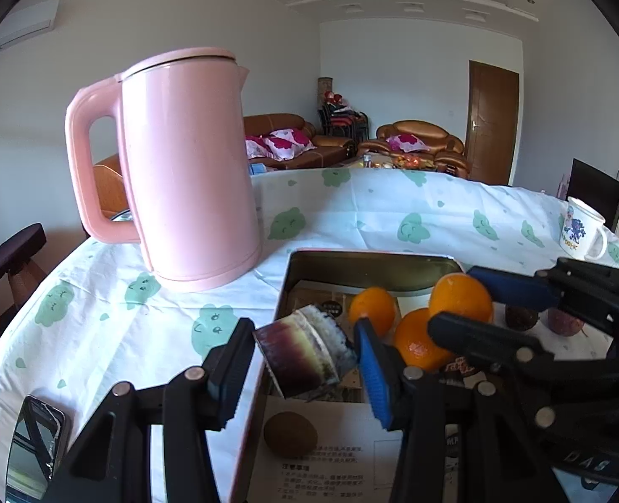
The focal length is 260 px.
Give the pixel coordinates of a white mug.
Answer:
[580, 233]

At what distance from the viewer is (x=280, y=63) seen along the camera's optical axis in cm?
299.9

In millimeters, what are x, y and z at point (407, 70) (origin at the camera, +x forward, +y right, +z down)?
(3192, 1603, -2955)

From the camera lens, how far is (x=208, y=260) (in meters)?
0.236

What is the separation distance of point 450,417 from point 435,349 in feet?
0.296

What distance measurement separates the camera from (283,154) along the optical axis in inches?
97.36

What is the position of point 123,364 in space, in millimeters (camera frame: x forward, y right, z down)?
(155, -153, 92)

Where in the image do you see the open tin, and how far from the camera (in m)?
(370, 262), 0.216 m

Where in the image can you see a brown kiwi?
(291, 434)

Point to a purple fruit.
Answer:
(564, 322)

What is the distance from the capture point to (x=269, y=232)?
0.338m

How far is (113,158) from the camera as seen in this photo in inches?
38.60

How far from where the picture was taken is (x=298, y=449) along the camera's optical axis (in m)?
0.109

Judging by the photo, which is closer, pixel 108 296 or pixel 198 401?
pixel 198 401

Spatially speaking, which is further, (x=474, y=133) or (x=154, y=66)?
(x=474, y=133)

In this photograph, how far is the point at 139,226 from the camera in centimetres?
21.1

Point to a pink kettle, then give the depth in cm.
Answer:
[185, 165], 19.2 cm

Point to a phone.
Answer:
(34,455)

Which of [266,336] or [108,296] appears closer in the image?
[266,336]

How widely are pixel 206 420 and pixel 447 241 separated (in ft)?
1.135

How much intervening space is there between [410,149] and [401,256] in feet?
11.078

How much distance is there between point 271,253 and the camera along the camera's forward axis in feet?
0.977

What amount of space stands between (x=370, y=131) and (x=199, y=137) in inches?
174.89
